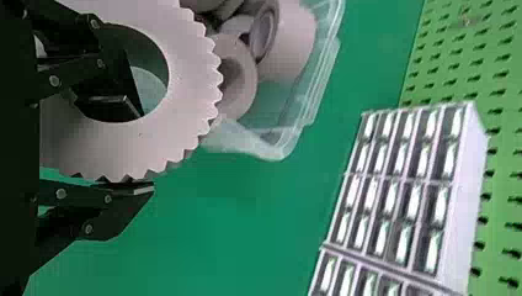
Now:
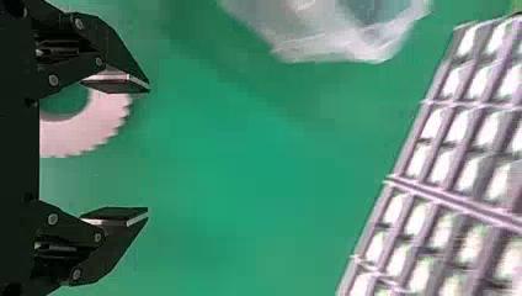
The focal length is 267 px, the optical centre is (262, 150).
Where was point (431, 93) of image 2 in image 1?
[349, 166]
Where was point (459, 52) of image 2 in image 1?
[365, 134]
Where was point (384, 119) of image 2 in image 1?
[310, 192]
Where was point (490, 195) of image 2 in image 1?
[398, 256]
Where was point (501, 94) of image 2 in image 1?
[396, 168]
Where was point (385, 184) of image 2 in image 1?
[320, 251]
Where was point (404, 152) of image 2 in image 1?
[333, 221]
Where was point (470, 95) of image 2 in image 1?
[375, 169]
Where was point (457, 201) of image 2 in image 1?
[376, 263]
